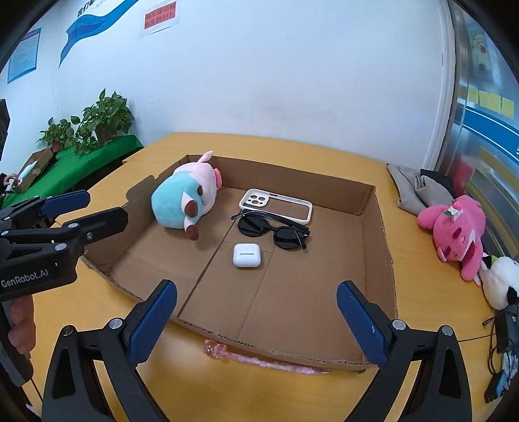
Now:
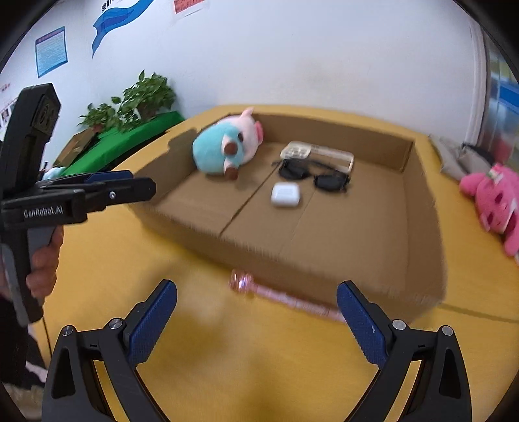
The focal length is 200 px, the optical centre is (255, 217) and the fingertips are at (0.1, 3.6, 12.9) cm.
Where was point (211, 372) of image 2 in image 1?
out of view
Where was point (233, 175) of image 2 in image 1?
[194, 235]
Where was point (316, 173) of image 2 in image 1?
[276, 227]
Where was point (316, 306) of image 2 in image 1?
[284, 366]
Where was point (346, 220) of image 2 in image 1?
[306, 279]
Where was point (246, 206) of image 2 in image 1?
[209, 267]
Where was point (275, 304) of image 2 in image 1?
[248, 366]
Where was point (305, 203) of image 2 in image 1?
[266, 262]
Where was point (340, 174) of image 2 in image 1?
[299, 227]
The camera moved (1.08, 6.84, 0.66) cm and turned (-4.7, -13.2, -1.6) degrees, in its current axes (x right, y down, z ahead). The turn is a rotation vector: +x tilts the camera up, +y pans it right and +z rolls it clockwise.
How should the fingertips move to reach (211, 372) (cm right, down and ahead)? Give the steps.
Same point in image 1: out of view, so can't triangulate
Depth by eye ≈ 14.4 cm
Right of the camera ≈ -4.2 cm
Down from the camera ≈ 14.6 cm
Offset = (right, down, depth) − fingertips = (-4.2, 14.6, 14.4) − (0.1, 3.6, 12.9) = (-4.3, 11.0, 1.5) cm
If I closed now, would that point be between the fingertips? no
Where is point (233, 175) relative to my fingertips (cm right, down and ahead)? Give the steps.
Same point in image 1: (194, 235)
Lens distortion: small
Corrected for the turn = (194, 235) rotated by (4.7, 13.2, 1.6) degrees = (242, 217)
Parallax in y = 217 − 175 = 42 px
Pixels from centre = 217 − 217 = 0 px
Depth = (focal length × move down − pixels from centre × move ahead) / parallax = (200 × 6.84 − 0 × 0.66) / 42 = (1368 − 0) / 42 = 1368 / 42 = 32.6 cm
Right of the camera ≈ -3.6 cm
Down from the camera ≈ -7.1 cm
Offset = (right, down, depth) − fingertips = (-3.6, -7.1, 32.6) − (0.1, 3.6, 12.9) = (-3.7, -10.7, 19.7) cm
If I closed now, would that point be between the fingertips? no
